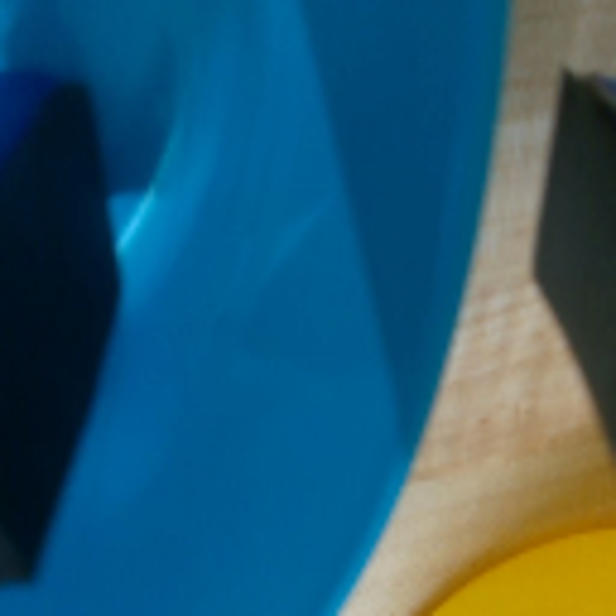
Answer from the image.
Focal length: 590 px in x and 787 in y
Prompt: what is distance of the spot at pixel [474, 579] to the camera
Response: 140 millimetres or so.

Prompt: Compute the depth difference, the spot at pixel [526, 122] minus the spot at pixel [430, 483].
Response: Just about -37 millimetres.

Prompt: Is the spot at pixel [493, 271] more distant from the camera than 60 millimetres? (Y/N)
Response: Y

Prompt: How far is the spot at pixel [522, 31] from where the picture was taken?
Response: Somewhere near 80 millimetres.

